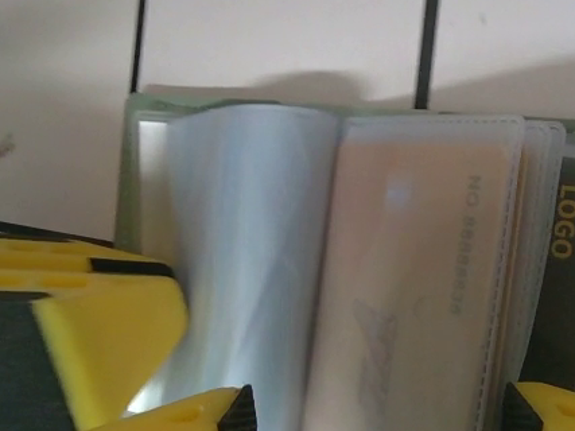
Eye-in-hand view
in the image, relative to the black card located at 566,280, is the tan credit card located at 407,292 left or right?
left
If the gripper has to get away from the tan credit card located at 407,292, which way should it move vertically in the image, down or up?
down
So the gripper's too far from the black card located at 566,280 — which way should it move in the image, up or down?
up
